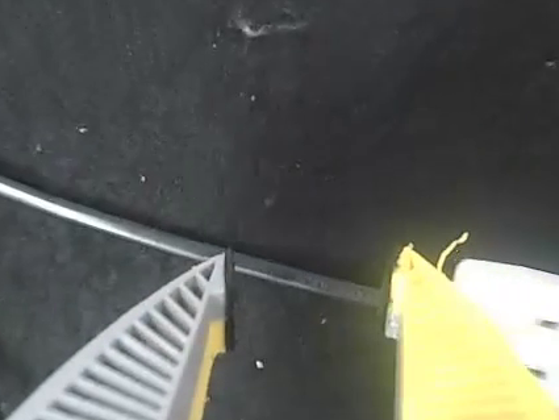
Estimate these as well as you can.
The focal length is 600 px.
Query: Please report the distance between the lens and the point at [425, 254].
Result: 5.9 in
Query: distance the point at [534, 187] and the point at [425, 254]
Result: 1.3 in
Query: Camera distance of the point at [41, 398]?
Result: 3.5 in
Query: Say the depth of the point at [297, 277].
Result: 5.9 in
